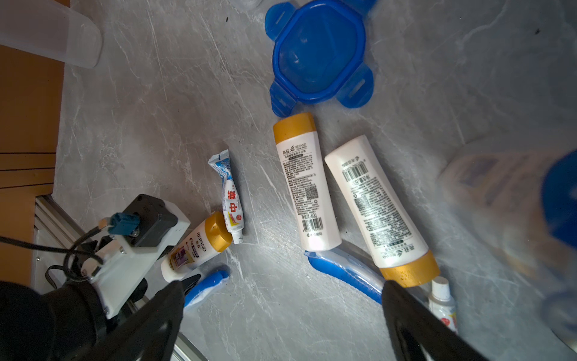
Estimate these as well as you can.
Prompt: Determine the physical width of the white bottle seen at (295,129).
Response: 1.4 inches

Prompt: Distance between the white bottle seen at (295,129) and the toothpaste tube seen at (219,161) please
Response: 3.8 inches

